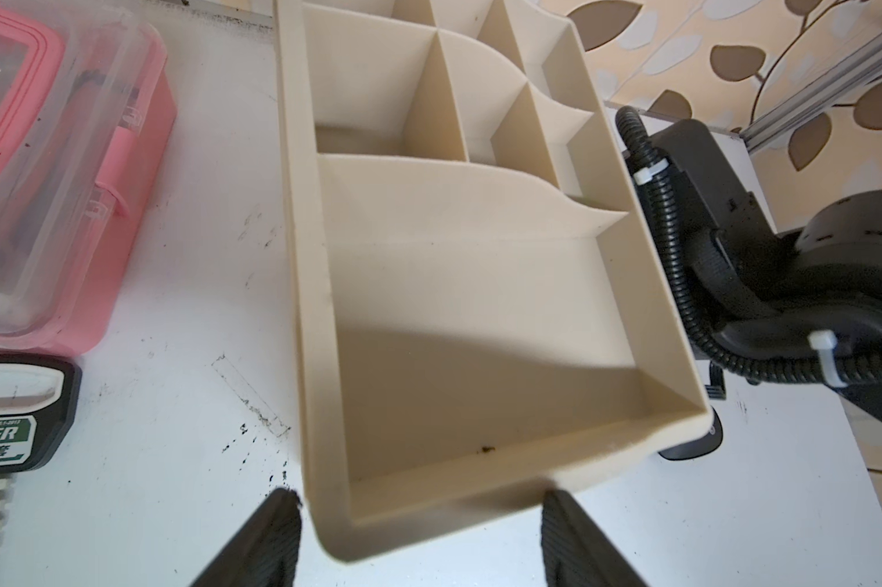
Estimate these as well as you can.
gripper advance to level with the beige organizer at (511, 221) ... 93 millimeters.
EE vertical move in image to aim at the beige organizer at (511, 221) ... Up.
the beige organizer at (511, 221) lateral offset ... Right 37 millimeters.
